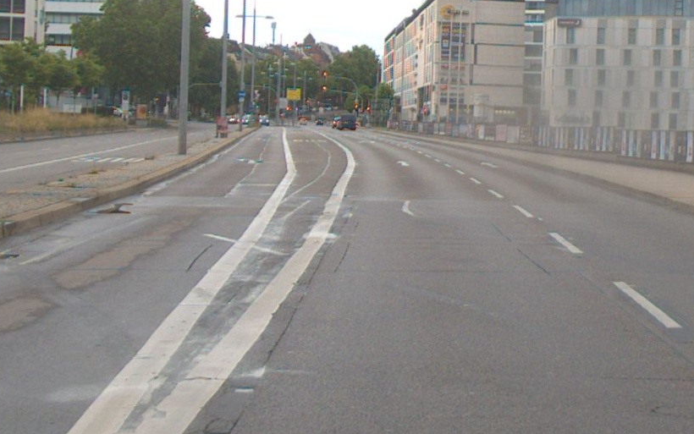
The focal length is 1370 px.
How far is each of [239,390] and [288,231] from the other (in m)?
10.6

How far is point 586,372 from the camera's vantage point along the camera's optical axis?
840 cm

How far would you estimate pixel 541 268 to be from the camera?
46.9ft

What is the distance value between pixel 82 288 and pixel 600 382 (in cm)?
584

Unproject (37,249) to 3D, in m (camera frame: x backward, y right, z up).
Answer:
(-15.99, -3.50, -0.34)

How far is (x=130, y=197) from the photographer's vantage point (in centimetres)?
2579

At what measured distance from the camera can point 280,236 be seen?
17.7m

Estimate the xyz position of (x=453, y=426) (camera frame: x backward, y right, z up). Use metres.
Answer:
(-6.95, 0.54, -1.01)

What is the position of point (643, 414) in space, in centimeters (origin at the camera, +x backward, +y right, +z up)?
(-717, 156, -100)

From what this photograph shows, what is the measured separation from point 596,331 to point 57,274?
586 cm

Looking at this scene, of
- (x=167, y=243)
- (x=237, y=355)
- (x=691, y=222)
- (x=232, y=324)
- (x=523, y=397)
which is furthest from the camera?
(x=691, y=222)

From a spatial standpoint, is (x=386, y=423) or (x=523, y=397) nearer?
(x=386, y=423)

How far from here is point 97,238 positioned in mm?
17374

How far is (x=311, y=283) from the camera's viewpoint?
12741mm

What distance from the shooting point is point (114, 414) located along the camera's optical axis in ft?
23.7

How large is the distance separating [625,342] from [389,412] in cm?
290

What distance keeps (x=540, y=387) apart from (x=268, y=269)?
6.44 m

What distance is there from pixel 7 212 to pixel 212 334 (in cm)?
990

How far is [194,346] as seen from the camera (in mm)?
9365

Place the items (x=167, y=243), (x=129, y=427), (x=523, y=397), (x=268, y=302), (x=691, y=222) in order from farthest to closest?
(x=691, y=222), (x=167, y=243), (x=268, y=302), (x=523, y=397), (x=129, y=427)

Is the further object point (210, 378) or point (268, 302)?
point (268, 302)

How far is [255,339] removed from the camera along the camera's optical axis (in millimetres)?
9677

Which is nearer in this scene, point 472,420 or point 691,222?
point 472,420
